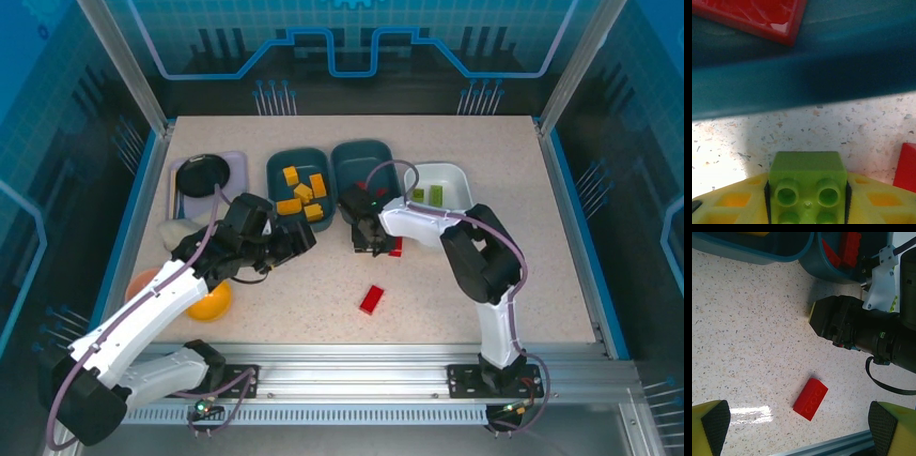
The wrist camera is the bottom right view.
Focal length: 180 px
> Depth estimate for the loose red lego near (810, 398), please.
Maybe 302 mm.
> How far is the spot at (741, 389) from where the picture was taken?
249 mm.
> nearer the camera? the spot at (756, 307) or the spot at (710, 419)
It's the spot at (710, 419).
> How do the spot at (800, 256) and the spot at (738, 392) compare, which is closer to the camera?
The spot at (800, 256) sits closer.
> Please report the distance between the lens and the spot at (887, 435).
77 mm.
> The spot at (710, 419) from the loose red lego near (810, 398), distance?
Looks like 242 mm.
